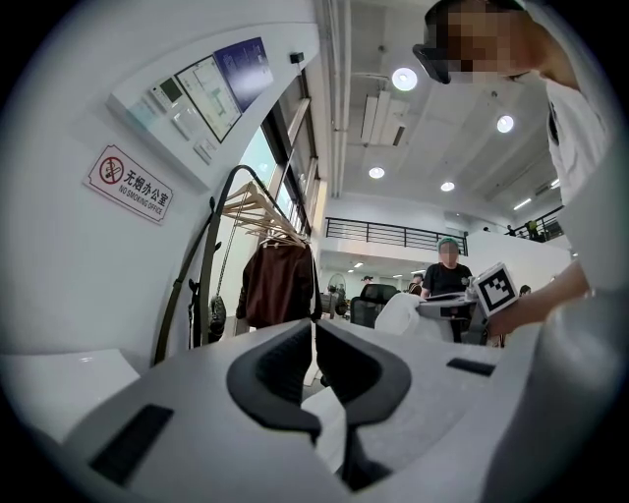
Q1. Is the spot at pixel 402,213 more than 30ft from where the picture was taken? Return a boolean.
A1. false

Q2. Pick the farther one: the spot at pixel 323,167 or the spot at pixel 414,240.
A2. the spot at pixel 414,240

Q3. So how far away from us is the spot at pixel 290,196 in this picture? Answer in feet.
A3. 7.6ft

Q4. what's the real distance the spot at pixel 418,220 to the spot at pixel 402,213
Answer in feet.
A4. 2.3ft

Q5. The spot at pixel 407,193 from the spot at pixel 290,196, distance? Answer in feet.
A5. 17.6ft

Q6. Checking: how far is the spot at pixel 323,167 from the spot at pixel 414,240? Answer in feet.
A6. 14.0ft

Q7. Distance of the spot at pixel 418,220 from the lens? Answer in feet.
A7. 16.8ft

